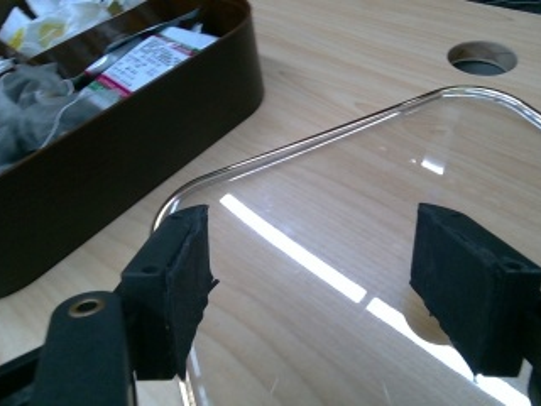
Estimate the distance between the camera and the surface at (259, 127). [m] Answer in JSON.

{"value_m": 0.263}

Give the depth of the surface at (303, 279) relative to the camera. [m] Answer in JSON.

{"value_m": 0.184}

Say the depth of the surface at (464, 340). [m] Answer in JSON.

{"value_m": 0.076}

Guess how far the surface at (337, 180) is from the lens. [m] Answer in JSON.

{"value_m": 0.222}

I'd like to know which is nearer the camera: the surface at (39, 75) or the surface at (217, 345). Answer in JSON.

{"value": "surface at (217, 345)"}

